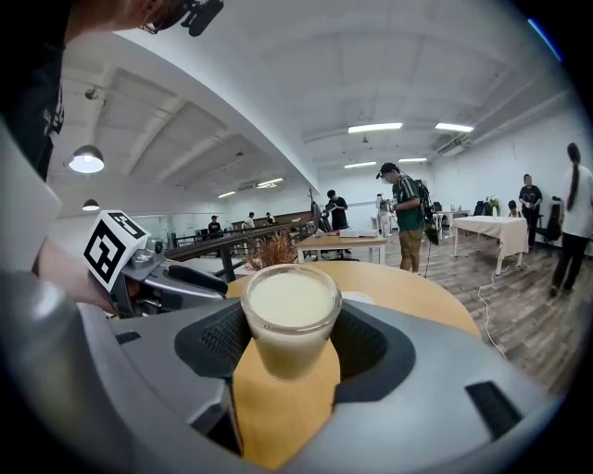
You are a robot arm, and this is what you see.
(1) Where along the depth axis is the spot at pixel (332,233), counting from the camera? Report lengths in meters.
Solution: 2.11 m
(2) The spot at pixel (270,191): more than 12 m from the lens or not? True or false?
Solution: false
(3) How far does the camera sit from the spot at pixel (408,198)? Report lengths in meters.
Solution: 1.29 m
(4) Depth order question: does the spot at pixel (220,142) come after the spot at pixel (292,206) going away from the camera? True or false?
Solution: false
